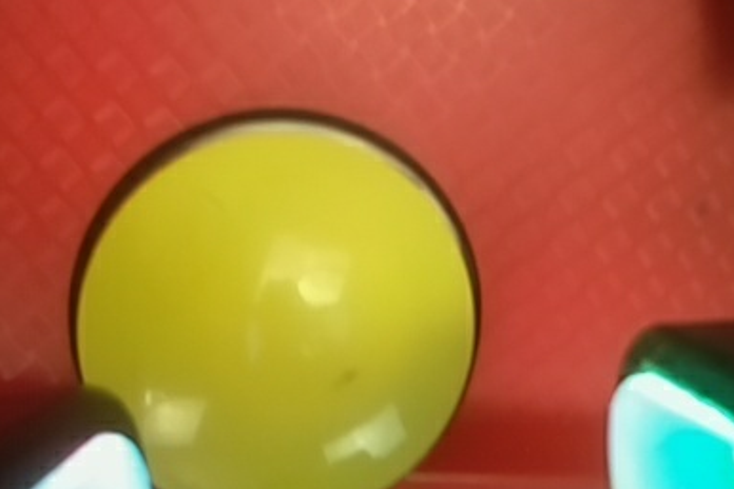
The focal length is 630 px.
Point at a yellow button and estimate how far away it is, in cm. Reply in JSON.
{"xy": [278, 288], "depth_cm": 10.6}
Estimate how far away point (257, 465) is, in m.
0.107
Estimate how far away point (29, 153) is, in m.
0.136
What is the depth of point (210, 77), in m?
0.138
